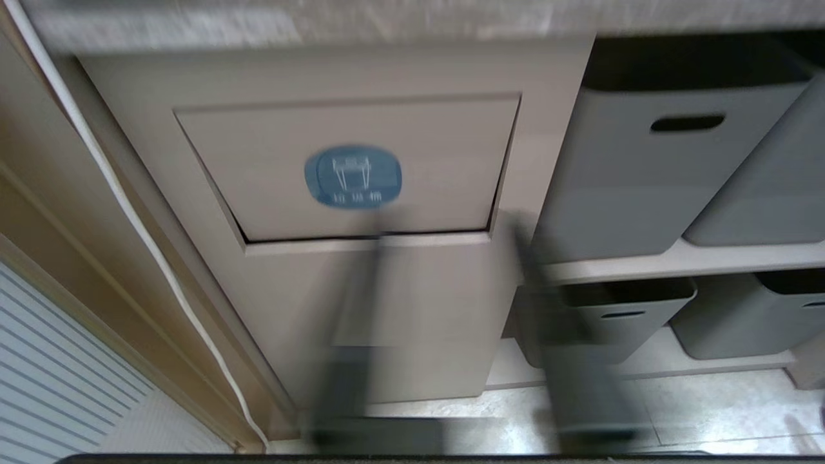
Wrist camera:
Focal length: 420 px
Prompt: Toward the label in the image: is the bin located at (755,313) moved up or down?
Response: up

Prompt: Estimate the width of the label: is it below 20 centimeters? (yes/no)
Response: yes

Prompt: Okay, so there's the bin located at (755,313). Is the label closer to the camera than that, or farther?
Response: closer

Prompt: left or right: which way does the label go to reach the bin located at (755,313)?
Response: right

